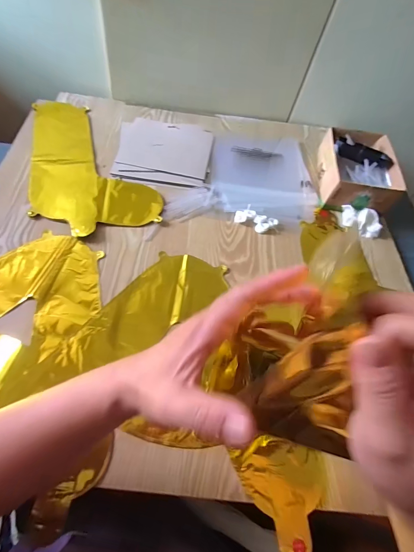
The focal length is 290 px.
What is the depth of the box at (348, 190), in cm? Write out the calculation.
Opposite edges: (317, 174), (403, 175)
Actual span: about 18.1 cm
Apparent span = sqrt((403 - 317)^2 + (175 - 174)^2) = 86 px
Distance from the camera = focal length * actual span / apparent span = 290 * 18.1 / 86 = 61.0 cm
